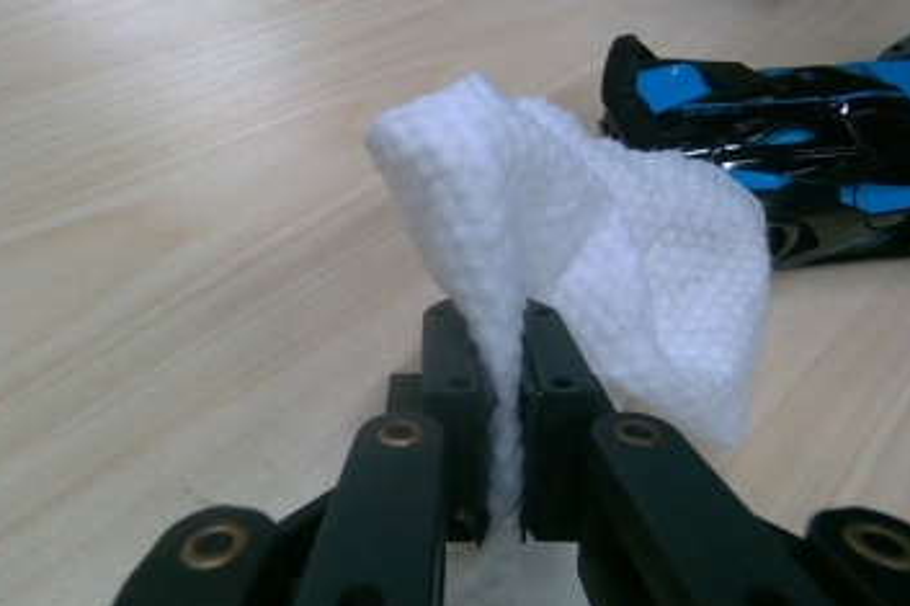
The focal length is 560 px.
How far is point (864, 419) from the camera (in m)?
0.137
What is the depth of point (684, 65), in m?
0.160
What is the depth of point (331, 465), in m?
0.119
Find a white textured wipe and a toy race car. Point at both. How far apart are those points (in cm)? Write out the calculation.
White textured wipe: at (571, 223), depth: about 10.2 cm
Toy race car: at (844, 140), depth: about 14.9 cm
Difference in the image plane: about 9.1 cm
Depth difference = 14.9 - 10.2 = 4.7 cm
Total distance = sqrt(difference in the image plane^2 + depth difference^2) = sqrt(9.1^2 + 4.7^2) = 10.2 cm
